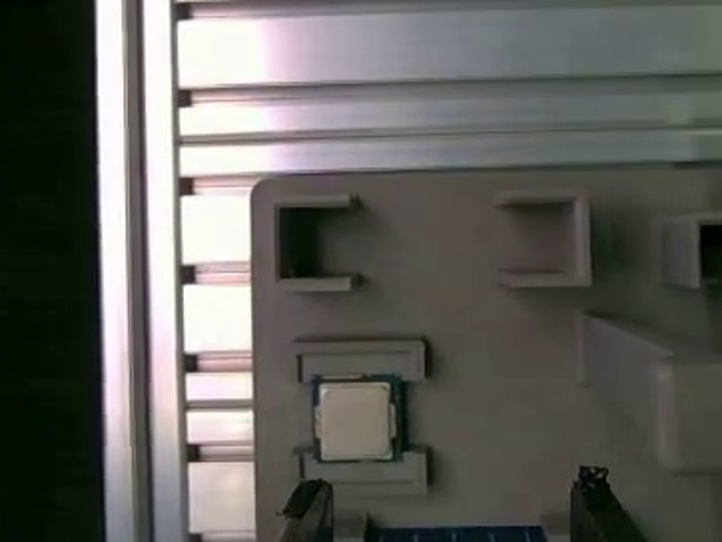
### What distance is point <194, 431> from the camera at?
14.5 in.

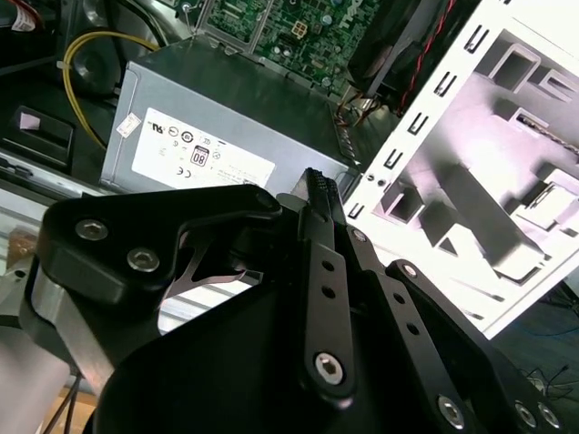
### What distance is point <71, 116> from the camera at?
12.0 in.

